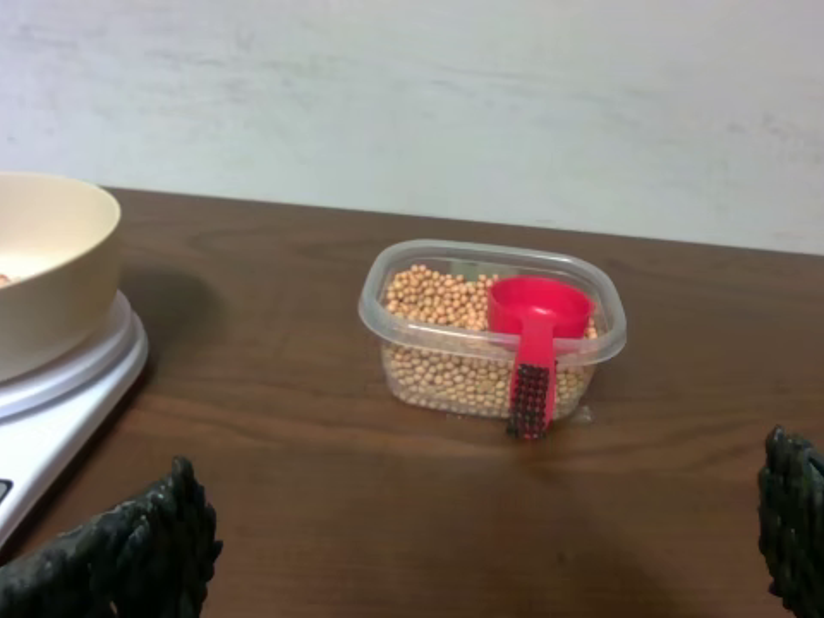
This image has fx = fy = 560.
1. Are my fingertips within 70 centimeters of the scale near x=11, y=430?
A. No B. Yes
B.
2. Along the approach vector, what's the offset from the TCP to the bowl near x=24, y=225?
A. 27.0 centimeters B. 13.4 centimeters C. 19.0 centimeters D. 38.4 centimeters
A.
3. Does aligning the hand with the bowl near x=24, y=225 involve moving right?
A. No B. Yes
A.
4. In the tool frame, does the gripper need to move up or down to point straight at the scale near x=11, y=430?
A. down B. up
A.
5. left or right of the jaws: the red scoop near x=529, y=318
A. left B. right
B.
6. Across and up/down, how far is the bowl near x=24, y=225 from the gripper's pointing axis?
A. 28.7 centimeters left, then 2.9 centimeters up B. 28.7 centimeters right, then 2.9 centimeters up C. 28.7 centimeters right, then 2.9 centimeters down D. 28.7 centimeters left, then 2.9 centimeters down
D.
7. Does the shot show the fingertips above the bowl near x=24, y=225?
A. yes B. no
B.
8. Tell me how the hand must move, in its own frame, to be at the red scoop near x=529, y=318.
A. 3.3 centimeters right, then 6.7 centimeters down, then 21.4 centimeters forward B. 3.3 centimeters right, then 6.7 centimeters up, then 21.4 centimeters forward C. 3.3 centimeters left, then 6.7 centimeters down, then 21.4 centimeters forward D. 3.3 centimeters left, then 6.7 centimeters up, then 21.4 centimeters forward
A.
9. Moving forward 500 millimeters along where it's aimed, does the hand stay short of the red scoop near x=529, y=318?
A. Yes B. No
B.
